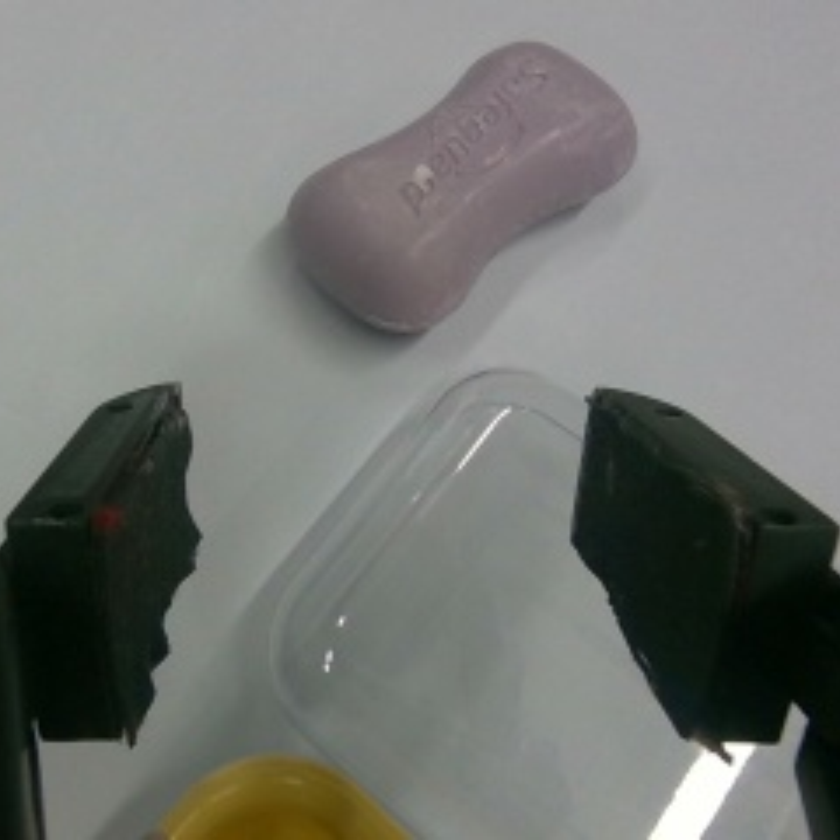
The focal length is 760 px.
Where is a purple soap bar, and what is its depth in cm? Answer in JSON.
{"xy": [411, 211], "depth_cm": 18.0}
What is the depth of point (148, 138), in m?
0.23
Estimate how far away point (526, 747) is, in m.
0.16
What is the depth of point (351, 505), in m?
0.18
